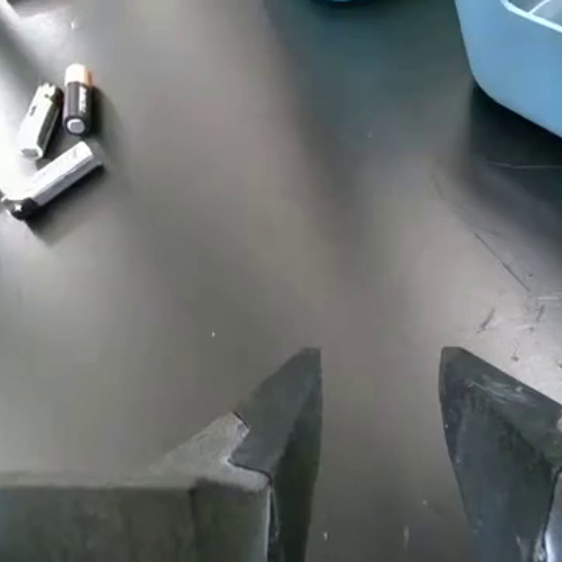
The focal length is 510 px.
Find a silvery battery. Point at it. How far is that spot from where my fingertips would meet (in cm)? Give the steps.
Where the fingertips would meet: pixel (374, 369), depth ≈ 10.9 cm
Silvery battery: pixel (78, 161), depth ≈ 25.1 cm
Forward = object depth - fingertip depth = 25.1 - 10.9 = 14.2 cm
Right of the fingertips ≈ -13.3 cm
Down from the fingertips ≈ -7.9 cm
Distance = sqrt(forward^2 + right^2 + down^2) = sqrt(14.2^2 + (-13.3)^2 + (-7.9)^2) = 21.0 cm
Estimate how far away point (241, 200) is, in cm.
22.5
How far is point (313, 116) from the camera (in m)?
0.239
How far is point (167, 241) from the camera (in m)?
0.224
